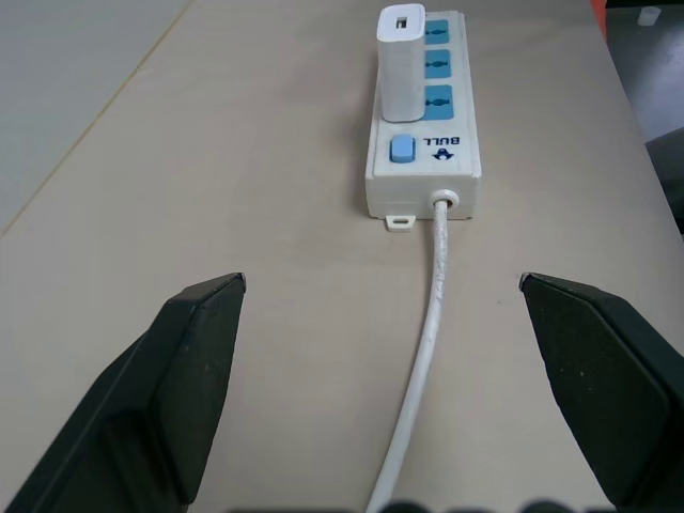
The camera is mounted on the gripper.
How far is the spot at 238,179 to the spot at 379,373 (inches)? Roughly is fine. 6
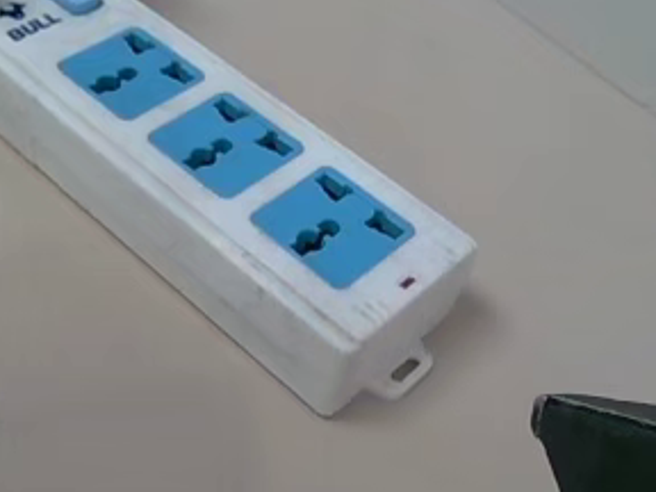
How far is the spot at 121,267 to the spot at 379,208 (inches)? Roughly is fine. 3
